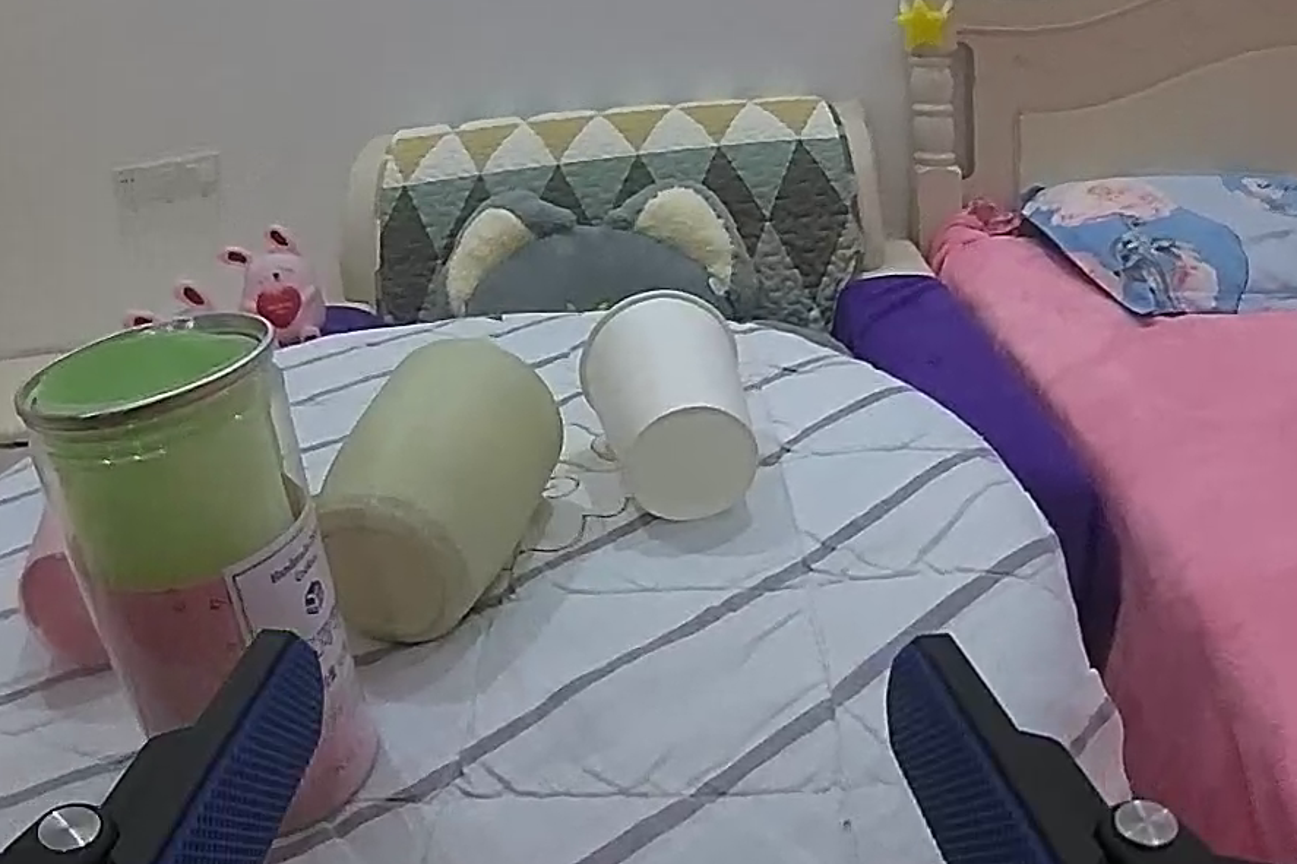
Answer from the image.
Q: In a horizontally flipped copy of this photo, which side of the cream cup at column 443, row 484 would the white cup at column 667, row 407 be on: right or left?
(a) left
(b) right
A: (a) left
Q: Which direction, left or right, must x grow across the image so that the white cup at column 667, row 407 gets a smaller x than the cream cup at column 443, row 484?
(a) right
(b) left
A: (b) left
